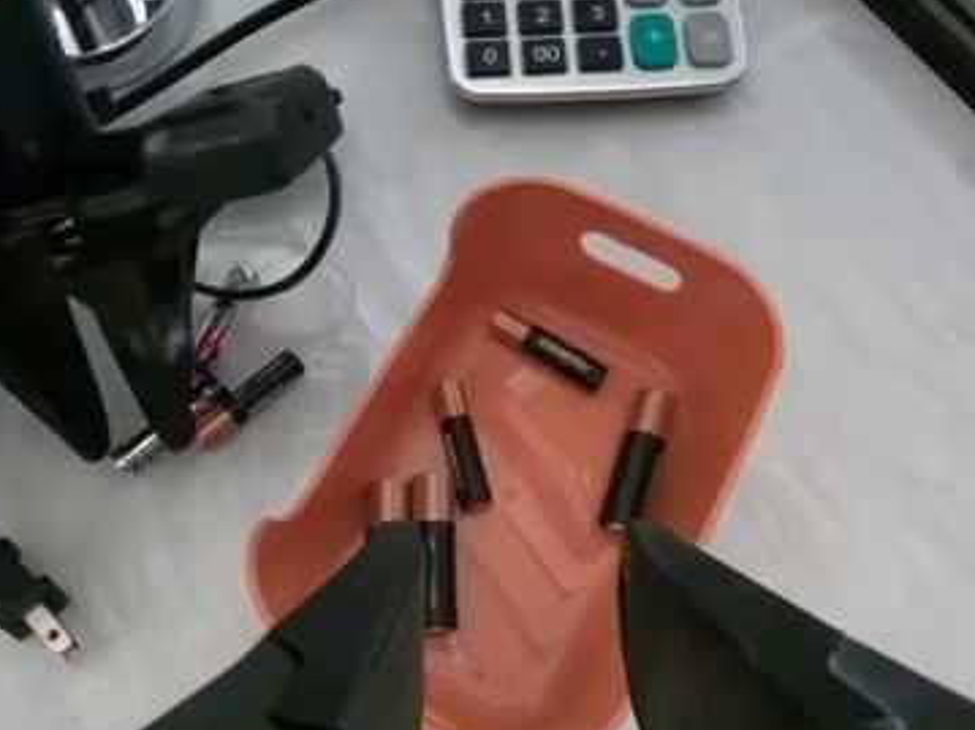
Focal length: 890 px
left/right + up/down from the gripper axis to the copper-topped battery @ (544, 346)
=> right by 1.8 centimeters; down by 2.5 centimeters
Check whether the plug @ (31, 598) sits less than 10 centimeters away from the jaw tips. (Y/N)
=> N
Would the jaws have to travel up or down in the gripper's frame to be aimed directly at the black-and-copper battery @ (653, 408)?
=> down
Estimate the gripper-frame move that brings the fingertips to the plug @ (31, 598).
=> left by 13.7 centimeters; down by 8.4 centimeters; forward by 13.0 centimeters
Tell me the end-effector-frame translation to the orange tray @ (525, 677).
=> right by 1.0 centimeters; down by 11.0 centimeters; forward by 12.8 centimeters
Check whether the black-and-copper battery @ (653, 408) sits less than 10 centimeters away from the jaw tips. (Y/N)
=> N
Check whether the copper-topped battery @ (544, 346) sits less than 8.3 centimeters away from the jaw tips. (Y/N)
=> N
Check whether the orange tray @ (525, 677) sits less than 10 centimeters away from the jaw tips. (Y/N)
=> N
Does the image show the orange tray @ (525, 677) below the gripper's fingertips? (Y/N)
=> Y
